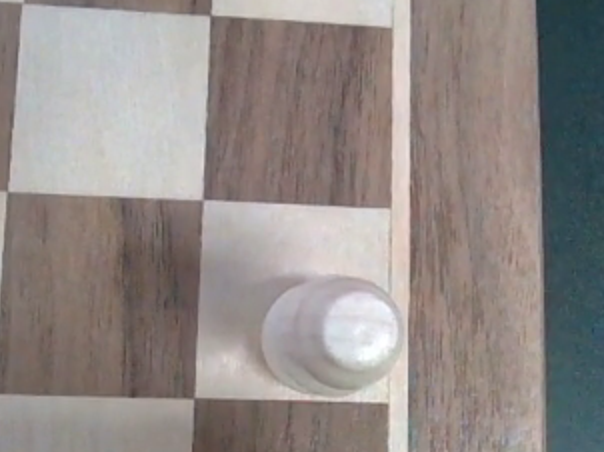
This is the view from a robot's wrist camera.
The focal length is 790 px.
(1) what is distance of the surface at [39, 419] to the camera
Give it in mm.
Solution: Roughly 113 mm.
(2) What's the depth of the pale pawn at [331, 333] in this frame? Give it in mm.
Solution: The pale pawn at [331, 333] sits about 80 mm away.
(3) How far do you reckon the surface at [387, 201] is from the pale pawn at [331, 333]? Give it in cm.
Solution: That's roughly 5.0 cm.
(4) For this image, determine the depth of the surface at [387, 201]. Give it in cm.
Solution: It's roughly 12.6 cm from the lens.
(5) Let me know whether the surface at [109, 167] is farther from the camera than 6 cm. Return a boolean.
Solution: True
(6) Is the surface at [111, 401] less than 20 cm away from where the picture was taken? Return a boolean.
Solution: True
